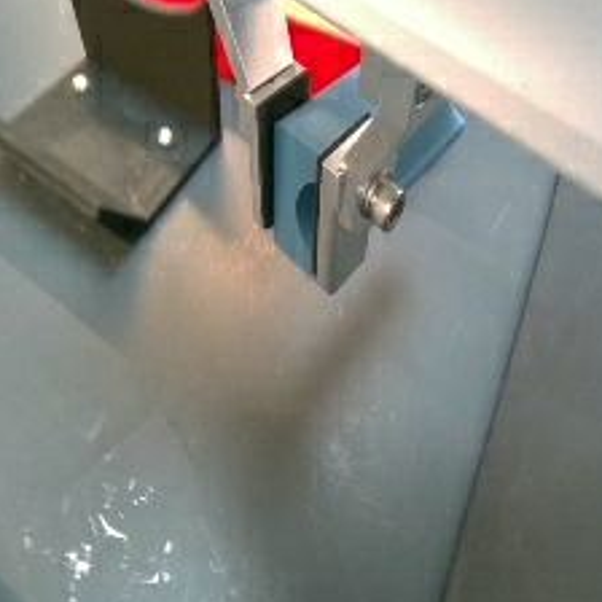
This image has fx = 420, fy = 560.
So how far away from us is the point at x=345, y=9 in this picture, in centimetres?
About 8.1 centimetres.
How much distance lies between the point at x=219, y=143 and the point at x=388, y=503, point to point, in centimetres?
20.2 centimetres
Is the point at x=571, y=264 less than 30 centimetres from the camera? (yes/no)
yes
